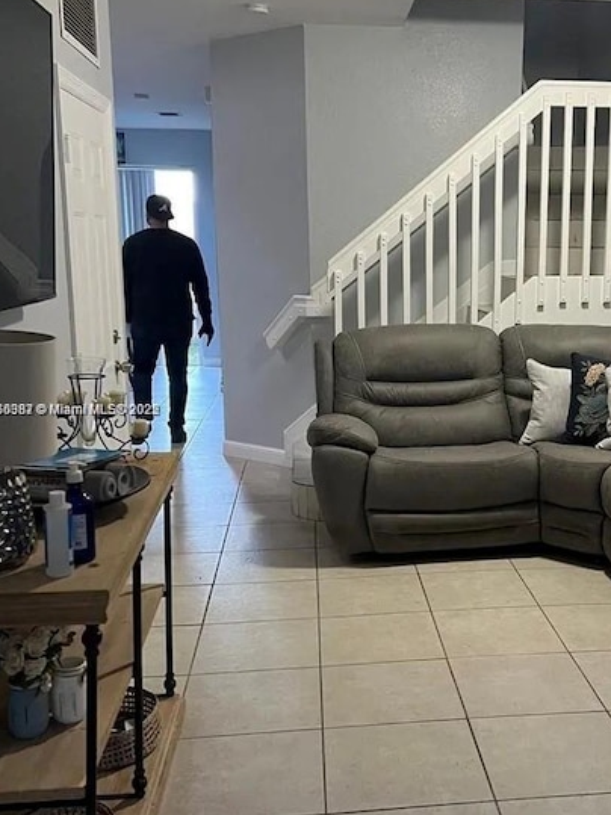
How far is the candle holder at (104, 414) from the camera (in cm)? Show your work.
Opposite edges: (104, 359), (104, 450)
True span ≈ 22.4 cm
Span in the image = 450 - 359 = 91 px
Focal length ≈ 960 px
Depth = focal length × true span / span in the image = 960 × 22.4 / 91 = 236.3 cm
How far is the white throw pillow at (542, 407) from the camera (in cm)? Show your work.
Opposite edges: (535, 360), (529, 445)
True span ≈ 37.3 cm
Span in the image = √((535 - 529)² + (445 - 360)²) = 85 px
Depth = focal length × true span / span in the image = 960 × 37.3 / 85 = 421.3 cm
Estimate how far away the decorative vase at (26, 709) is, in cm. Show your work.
Opposite edges: (28, 686), (28, 741)
True span ≈ 10.5 cm
Span in the image = 741 - 686 = 55 px
Depth = focal length × true span / span in the image = 960 × 10.5 / 55 = 183.3 cm
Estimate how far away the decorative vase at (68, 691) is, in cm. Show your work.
Opposite edges: (69, 656), (69, 727)
True span ≈ 14.2 cm
Span in the image = 727 - 656 = 71 px
Depth = focal length × true span / span in the image = 960 × 14.2 / 71 = 192.0 cm
